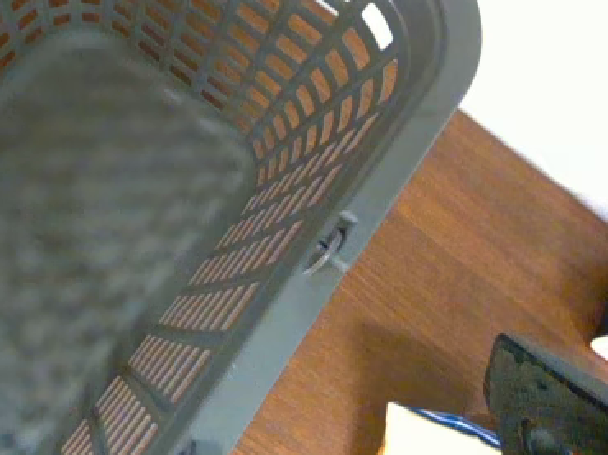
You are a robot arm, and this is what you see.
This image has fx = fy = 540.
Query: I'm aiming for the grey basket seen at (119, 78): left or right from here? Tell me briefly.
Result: My answer: left.
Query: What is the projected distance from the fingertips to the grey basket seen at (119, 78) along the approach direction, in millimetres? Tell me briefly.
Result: 406 mm in the pointing direction.
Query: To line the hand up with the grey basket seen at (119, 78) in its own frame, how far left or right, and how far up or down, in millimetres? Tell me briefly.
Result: The gripper should go 100 mm left and 60 mm down.
